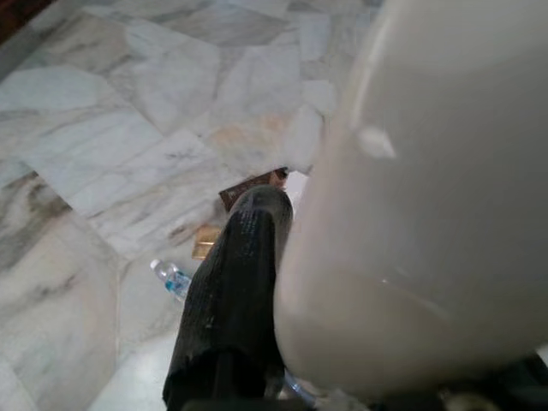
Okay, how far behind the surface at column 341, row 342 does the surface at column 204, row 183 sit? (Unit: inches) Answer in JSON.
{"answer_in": 35.8}
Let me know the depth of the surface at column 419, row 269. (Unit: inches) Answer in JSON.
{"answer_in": 2.5}
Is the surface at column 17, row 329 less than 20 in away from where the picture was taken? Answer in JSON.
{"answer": false}
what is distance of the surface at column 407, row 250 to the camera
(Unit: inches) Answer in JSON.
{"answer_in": 2.5}
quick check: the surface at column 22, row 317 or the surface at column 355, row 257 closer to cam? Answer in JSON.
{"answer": "surface at column 355, row 257"}
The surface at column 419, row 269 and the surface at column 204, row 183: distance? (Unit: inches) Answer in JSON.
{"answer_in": 37.3}
